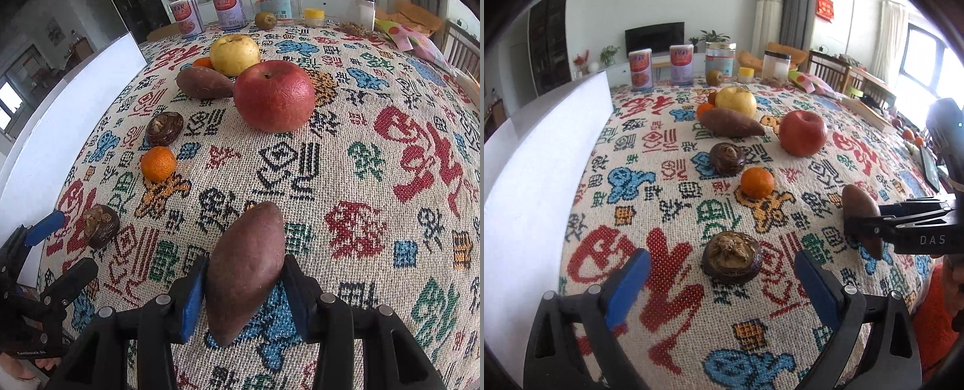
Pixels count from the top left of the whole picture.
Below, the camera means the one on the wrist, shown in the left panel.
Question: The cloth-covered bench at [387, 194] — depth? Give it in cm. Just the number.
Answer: 12.5

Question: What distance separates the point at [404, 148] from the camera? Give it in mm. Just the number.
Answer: 138

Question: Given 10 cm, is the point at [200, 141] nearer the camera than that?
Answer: no

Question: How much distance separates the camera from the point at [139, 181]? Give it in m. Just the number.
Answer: 0.180

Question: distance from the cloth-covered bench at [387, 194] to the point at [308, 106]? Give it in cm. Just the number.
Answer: 9.1

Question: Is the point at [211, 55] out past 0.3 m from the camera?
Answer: no

